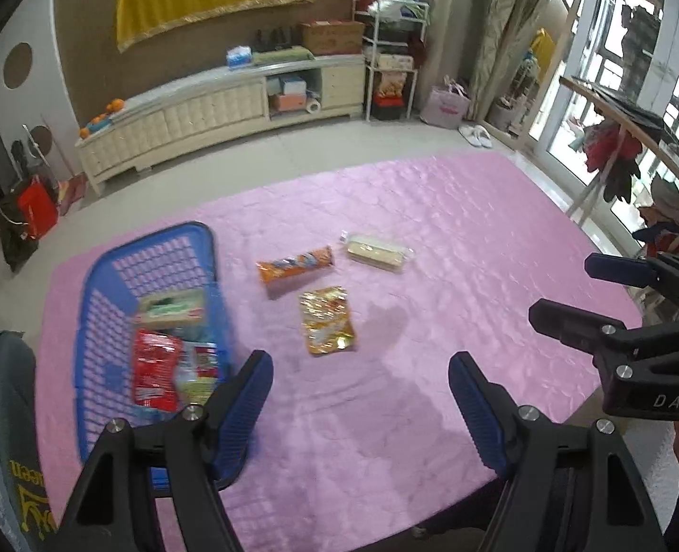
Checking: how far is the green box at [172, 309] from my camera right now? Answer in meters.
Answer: 0.285
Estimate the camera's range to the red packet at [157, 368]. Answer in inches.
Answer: 10.0
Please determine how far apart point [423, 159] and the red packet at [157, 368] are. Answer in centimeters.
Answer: 61.1
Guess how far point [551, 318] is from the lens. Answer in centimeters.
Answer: 11.7
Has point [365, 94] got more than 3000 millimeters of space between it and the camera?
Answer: no
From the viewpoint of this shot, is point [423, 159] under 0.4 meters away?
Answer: no
